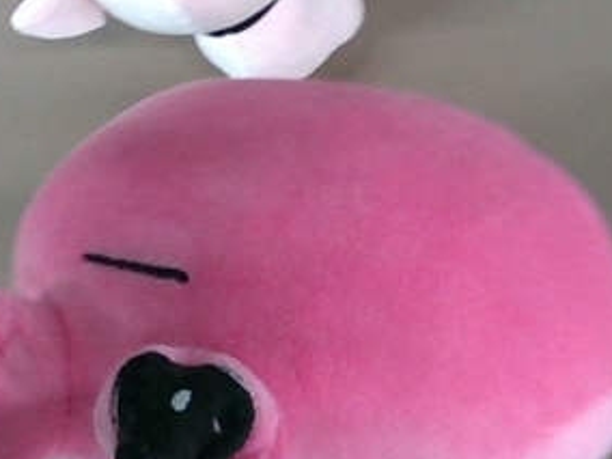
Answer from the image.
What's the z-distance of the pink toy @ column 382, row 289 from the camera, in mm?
Approximately 205 mm
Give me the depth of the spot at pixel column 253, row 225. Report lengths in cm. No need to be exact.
Approximately 21 cm
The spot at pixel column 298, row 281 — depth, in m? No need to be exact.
Approximately 0.20 m
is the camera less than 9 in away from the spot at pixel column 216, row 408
Yes
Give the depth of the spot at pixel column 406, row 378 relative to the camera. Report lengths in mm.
Approximately 200 mm
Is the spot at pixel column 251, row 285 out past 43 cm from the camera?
No
